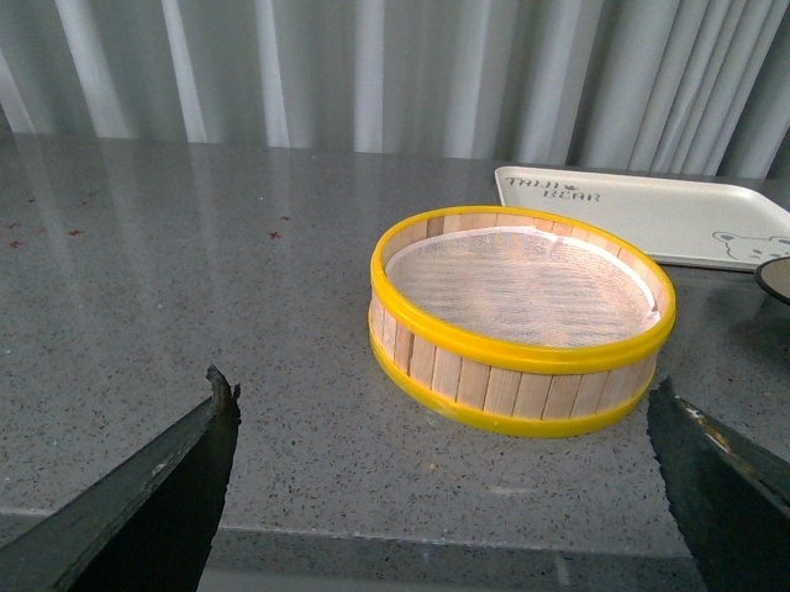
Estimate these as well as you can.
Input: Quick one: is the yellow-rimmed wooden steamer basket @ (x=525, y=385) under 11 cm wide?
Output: no
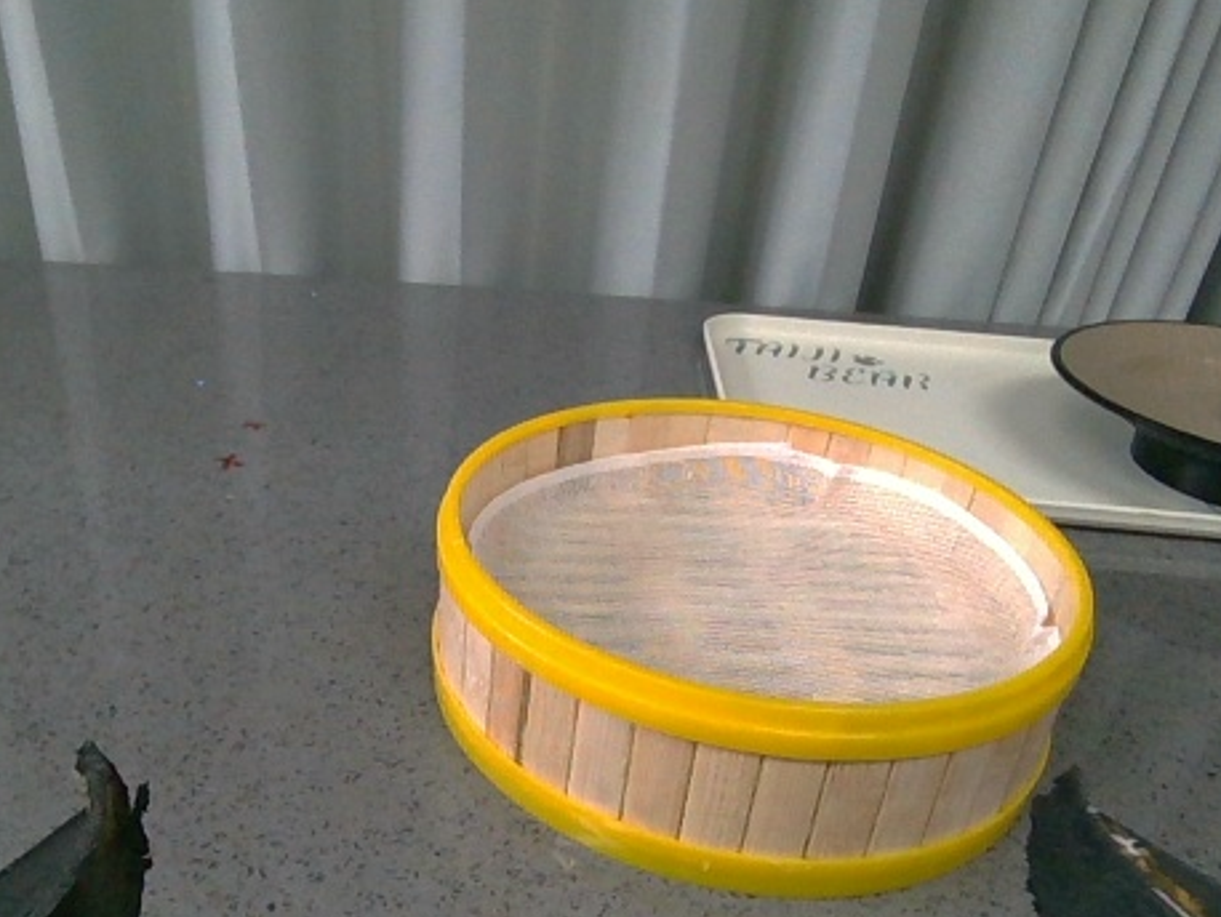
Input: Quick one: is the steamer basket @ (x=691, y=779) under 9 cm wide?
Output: no
